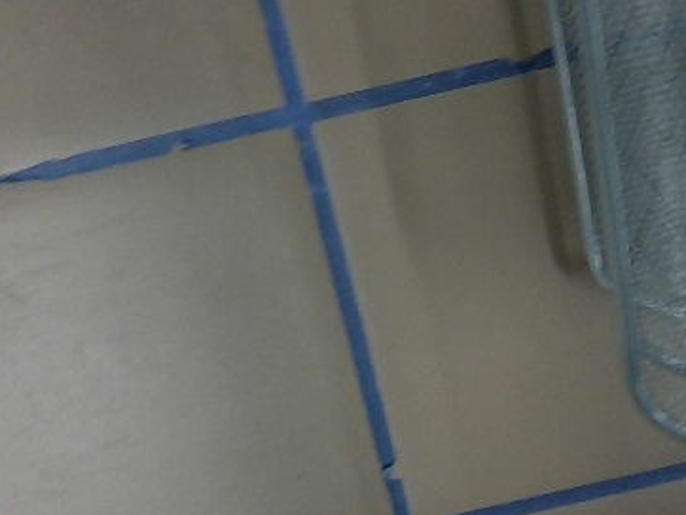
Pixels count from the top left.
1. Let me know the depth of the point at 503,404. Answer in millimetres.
477mm
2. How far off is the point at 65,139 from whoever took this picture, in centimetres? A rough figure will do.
44cm
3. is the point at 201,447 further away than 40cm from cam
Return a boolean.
true
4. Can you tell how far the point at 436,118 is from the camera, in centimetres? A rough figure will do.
43cm
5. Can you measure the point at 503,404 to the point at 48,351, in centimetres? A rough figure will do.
24cm
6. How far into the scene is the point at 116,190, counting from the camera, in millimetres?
452mm
